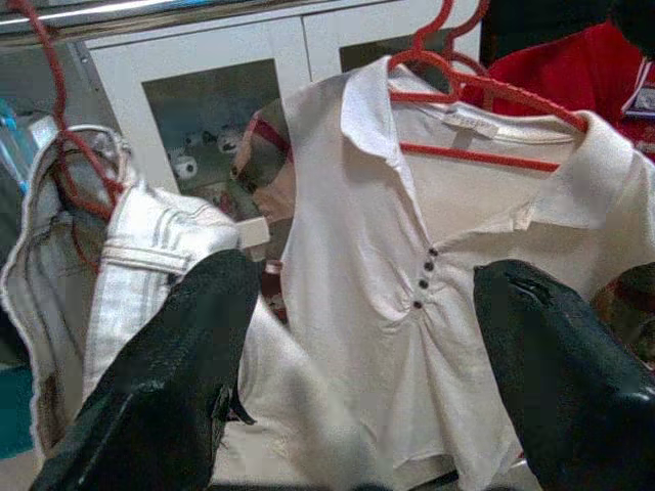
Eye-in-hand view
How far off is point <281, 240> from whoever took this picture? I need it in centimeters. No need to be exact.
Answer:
50 cm
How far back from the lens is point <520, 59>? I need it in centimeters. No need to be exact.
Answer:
44 cm
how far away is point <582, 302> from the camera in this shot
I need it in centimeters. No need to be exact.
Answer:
7 cm
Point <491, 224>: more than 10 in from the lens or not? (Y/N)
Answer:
Y
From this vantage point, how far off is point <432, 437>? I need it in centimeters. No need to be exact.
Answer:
52 cm
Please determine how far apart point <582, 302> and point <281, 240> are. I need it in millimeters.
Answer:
434 mm
